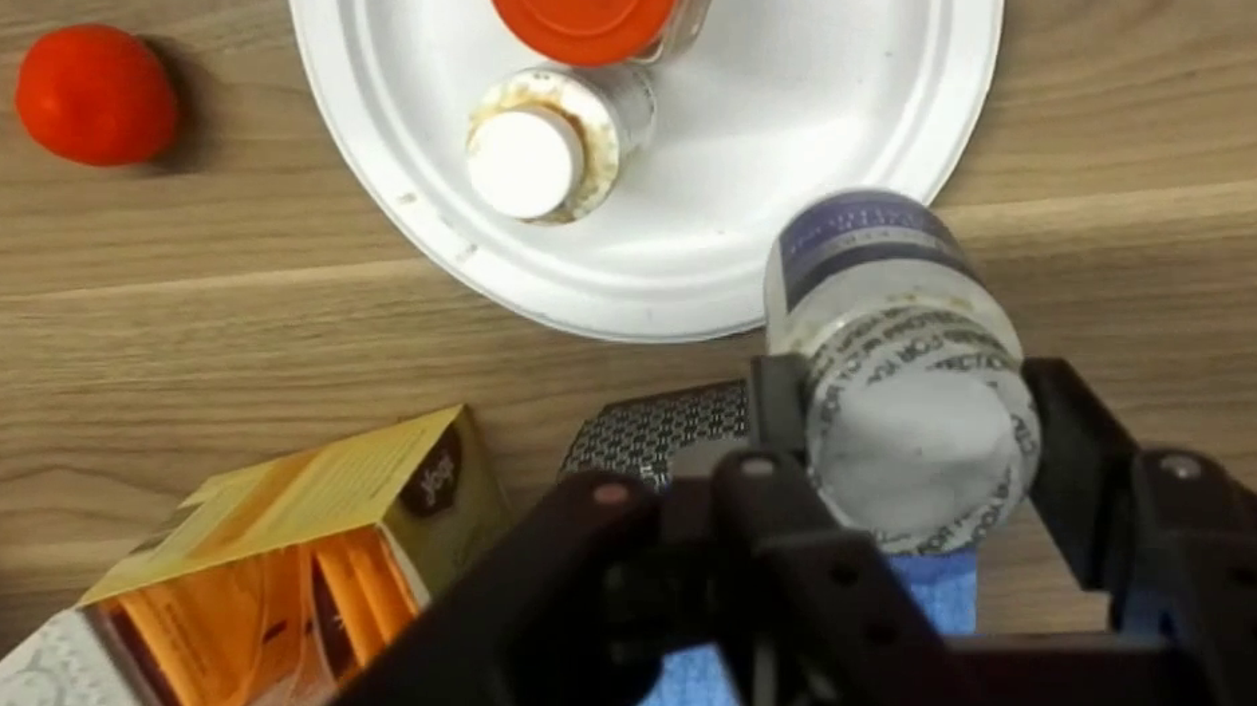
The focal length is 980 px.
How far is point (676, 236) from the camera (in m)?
0.338
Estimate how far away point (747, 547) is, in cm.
10.6
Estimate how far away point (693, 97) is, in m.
0.325
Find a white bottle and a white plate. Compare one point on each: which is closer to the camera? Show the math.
White bottle: pixel (559, 127), depth ≈ 23.8 cm
White plate: pixel (820, 97), depth ≈ 32.2 cm
Comparison: 23.8 < 32.2
Closer: white bottle
